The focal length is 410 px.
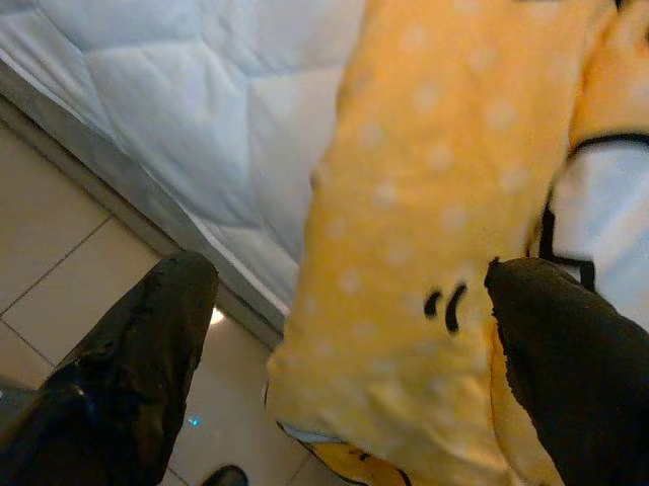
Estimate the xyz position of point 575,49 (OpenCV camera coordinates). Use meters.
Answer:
(0.098, -0.075, 0.161)

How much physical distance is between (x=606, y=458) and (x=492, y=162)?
0.124m

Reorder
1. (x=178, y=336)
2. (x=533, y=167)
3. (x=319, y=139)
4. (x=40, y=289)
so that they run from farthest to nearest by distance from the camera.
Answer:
1. (x=40, y=289)
2. (x=319, y=139)
3. (x=533, y=167)
4. (x=178, y=336)

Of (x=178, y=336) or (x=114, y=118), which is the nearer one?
(x=178, y=336)

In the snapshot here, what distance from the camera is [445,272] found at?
0.588 feet

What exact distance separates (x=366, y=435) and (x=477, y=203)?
17.7 centimetres

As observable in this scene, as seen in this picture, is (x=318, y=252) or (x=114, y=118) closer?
(x=318, y=252)

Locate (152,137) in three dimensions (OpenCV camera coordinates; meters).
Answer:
(-0.115, -0.067, 0.266)

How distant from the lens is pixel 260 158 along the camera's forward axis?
0.780 feet

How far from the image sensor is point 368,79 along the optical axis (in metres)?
0.176

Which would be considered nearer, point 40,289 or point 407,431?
point 407,431

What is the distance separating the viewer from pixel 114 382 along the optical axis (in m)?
0.057

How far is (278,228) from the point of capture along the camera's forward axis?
0.847 ft

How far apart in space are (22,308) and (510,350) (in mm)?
839

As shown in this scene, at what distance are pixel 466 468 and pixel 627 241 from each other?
0.157 metres

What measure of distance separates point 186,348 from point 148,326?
11 mm

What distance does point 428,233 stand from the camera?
0.577 feet

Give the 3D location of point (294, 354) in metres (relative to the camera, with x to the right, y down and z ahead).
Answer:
(-0.019, 0.068, 0.238)

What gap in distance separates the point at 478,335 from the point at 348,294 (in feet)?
0.208

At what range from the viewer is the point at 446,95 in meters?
0.168

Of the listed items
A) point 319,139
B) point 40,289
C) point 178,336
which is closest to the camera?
point 178,336

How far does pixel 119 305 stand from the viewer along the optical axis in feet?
0.237

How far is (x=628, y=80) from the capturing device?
16.0 cm
